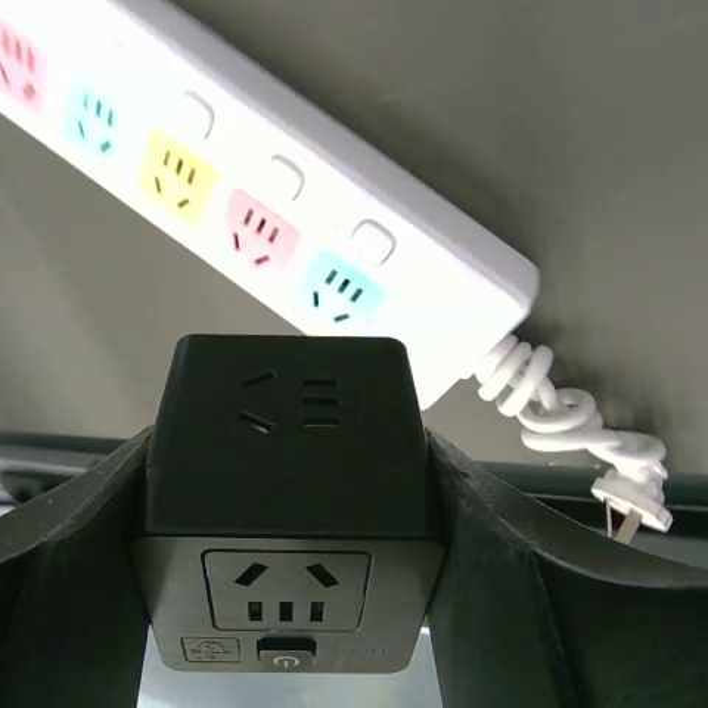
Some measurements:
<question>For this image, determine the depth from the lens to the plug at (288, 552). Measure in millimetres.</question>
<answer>105</answer>
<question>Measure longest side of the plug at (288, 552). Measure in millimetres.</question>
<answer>77</answer>
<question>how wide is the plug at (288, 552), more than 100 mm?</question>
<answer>no</answer>
